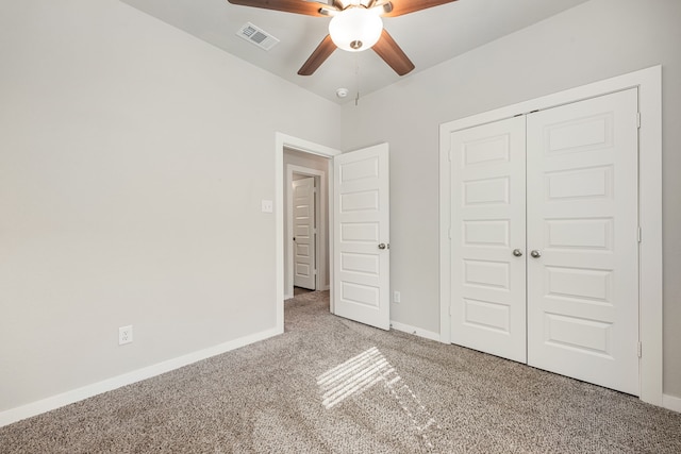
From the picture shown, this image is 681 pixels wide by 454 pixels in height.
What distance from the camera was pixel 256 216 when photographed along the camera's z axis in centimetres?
282

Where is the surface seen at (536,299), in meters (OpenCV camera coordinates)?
(1.53, 0.56, 2.24)

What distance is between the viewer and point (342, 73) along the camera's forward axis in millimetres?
2941

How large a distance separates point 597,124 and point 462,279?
4.93ft

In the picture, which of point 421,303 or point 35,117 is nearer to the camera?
point 35,117

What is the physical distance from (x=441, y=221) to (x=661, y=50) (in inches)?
69.5

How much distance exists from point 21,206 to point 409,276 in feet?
9.80

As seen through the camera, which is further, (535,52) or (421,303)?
(421,303)

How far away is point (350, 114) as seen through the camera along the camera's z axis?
3.58m

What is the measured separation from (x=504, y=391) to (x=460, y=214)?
1417mm

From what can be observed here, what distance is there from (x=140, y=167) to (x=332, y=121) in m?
2.19

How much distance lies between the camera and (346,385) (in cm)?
202

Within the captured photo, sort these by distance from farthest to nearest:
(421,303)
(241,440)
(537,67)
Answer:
(421,303) > (537,67) > (241,440)

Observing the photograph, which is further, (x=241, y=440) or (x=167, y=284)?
(x=167, y=284)

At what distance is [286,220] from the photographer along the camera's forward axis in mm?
4734

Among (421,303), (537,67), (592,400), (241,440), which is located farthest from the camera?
(421,303)

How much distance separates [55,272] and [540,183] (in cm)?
339

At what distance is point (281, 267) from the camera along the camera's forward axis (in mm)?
2994

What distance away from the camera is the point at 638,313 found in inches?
73.0

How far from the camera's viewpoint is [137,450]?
1433mm

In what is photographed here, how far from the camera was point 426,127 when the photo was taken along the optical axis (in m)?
2.88

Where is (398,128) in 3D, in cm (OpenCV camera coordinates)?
(62, -107, 310)

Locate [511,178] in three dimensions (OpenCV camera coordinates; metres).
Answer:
(1.40, -0.40, 2.36)
